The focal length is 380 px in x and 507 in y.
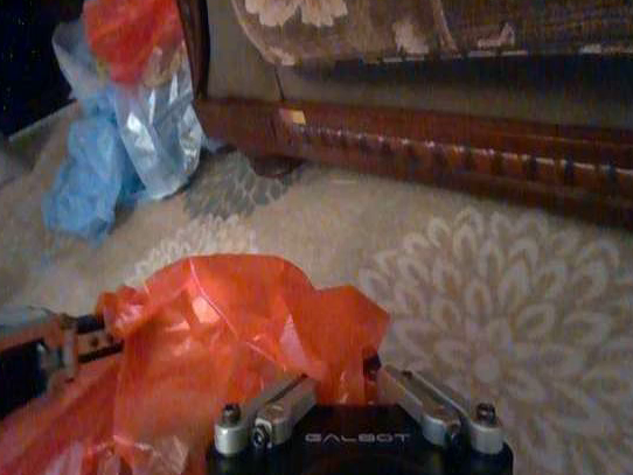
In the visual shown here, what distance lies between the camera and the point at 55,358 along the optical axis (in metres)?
0.225

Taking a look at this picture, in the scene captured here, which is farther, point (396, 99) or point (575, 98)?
point (396, 99)

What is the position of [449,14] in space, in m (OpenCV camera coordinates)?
(0.122, -0.154, 0.347)

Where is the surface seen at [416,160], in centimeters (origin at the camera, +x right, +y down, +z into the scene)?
(14.9, -8.6, 56.4)

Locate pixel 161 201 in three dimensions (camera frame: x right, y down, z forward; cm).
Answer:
(-39.2, -6.8, 97.1)

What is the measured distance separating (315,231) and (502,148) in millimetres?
351

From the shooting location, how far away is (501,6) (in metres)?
0.319

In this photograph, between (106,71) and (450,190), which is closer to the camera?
(450,190)

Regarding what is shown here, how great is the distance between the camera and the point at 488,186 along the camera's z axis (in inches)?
20.25

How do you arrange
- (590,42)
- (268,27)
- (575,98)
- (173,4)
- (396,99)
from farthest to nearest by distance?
(173,4) → (396,99) → (268,27) → (575,98) → (590,42)

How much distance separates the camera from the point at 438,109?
0.516 metres

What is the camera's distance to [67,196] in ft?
3.239

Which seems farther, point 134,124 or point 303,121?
point 134,124

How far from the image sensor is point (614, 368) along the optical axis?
0.428 m

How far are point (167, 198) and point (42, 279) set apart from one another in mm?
333

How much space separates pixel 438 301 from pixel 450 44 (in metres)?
0.286

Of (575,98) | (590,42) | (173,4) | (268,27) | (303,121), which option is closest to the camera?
(590,42)

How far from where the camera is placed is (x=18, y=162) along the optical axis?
4.669ft

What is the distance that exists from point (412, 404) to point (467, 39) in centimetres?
29.6

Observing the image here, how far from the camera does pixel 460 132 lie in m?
0.505

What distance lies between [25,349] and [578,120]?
521 mm

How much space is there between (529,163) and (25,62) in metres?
2.004

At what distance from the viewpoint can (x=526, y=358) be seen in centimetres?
46.6
